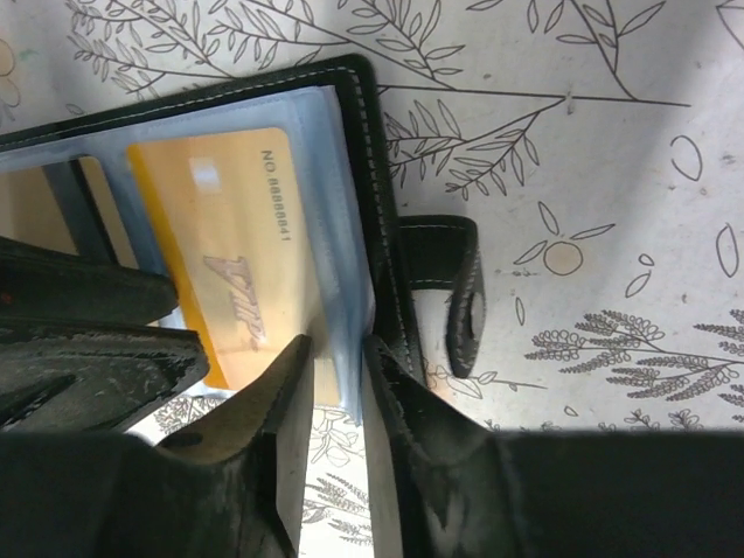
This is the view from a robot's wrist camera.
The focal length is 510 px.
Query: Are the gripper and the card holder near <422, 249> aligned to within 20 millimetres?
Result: no
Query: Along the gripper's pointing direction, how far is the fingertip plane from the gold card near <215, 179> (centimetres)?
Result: Approximately 2.8 centimetres.
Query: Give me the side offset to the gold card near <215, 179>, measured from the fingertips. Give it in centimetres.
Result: I'd say 3.3 centimetres left.
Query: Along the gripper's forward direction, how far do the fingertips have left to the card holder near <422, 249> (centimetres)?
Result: About 1.2 centimetres along the axis.
